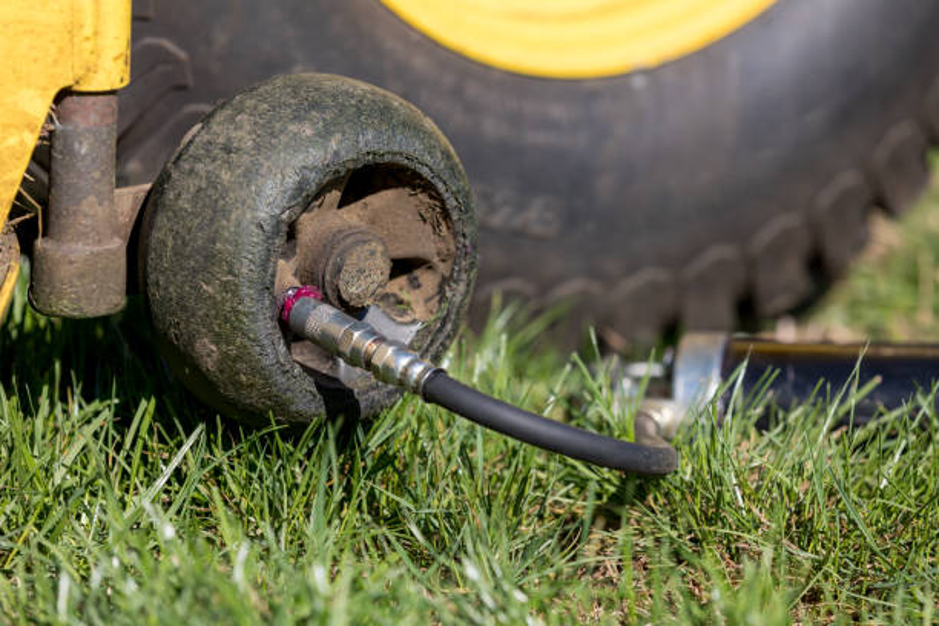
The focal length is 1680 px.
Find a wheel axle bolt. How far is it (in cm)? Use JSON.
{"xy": [352, 266], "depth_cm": 69.7}
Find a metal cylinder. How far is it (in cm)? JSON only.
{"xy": [82, 215], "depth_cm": 67.8}
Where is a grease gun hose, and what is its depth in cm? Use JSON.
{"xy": [459, 395], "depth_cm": 68.5}
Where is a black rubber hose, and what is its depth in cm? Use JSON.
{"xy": [548, 430], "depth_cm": 68.4}
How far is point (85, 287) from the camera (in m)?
0.68
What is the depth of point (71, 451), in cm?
74.8
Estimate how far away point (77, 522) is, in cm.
73.0
